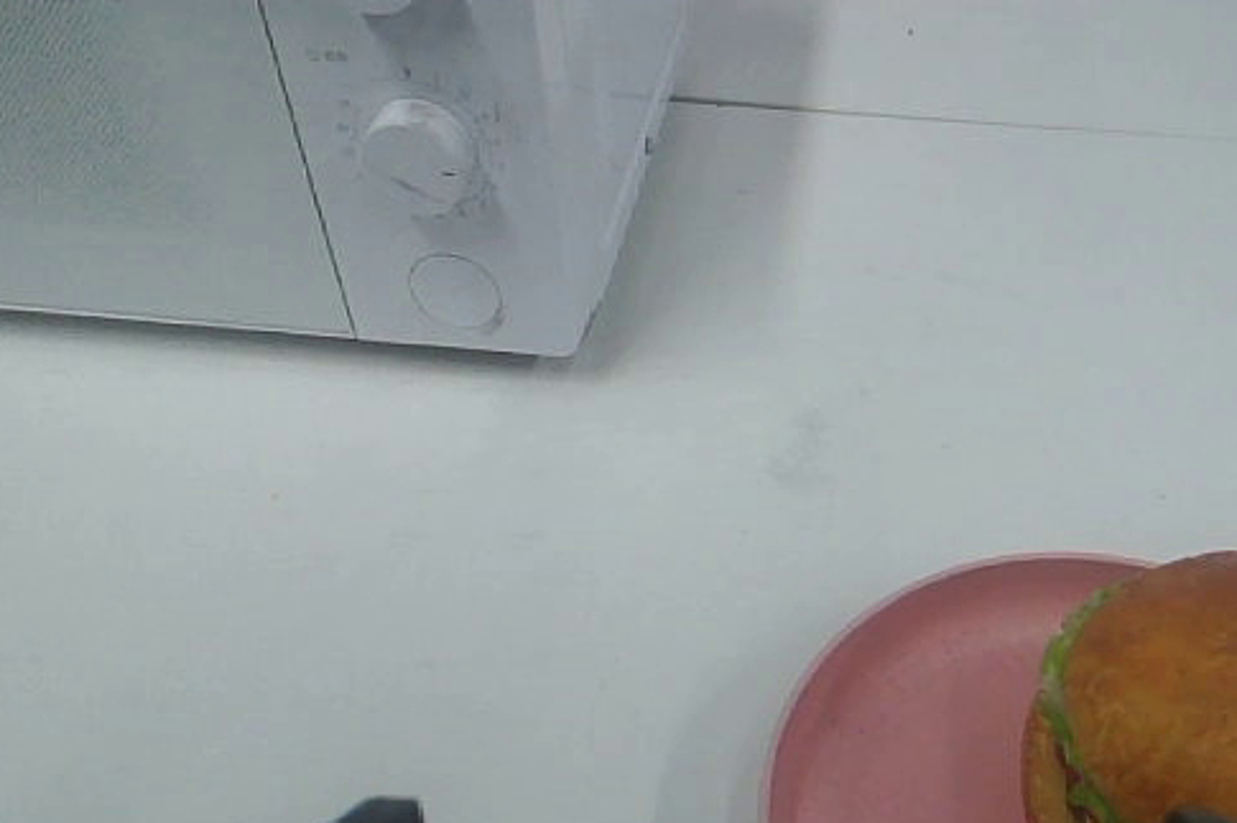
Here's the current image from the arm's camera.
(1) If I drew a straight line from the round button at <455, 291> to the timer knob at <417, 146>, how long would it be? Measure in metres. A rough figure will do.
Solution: Approximately 0.07 m.
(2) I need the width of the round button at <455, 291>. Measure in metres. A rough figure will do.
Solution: Approximately 0.03 m.
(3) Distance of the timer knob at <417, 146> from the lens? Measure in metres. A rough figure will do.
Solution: Approximately 0.44 m.
